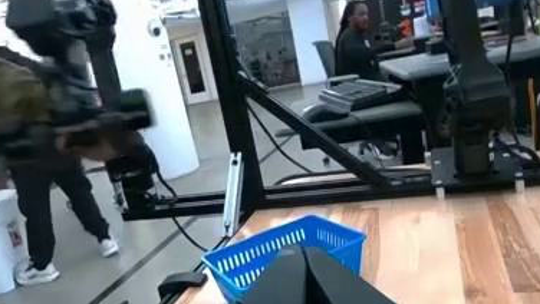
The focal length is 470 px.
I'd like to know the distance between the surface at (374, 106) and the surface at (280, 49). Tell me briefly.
Straight line: 3614 millimeters.
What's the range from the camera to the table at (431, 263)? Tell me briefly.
Looks like 519 millimeters.
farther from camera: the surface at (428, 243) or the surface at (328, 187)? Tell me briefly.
I think the surface at (328, 187).
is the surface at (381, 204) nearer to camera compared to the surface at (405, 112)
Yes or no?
Yes.
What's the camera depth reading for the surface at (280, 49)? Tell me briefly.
Depth: 4737 millimeters.
